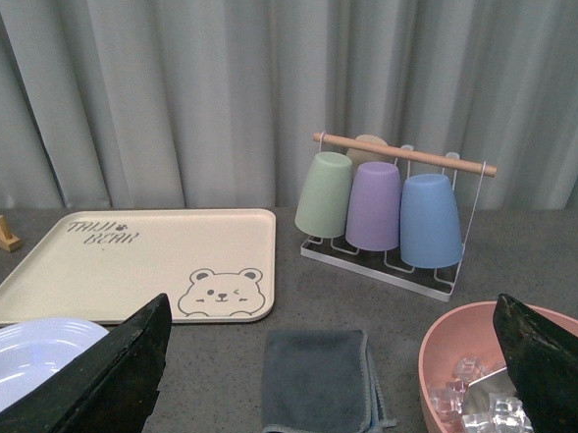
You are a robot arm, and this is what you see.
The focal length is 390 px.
Work out which of the surface at (x=62, y=398) and the plate located at (x=27, y=352) is closer to the camera.
Answer: the surface at (x=62, y=398)
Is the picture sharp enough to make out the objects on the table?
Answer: Yes, reasonably sharp
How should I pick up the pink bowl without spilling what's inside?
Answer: Grip it firmly by the rim and keep it level so the clear pieces stay inside.
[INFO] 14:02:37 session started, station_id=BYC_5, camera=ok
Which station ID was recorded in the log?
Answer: The log recorded the station ID as BYC_5.
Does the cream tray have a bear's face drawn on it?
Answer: Yes, it does
what's the real distance the plate located at (x=27, y=352) to the folded grey cloth located at (x=321, y=382)
[inches]
Answer: 12.9 in
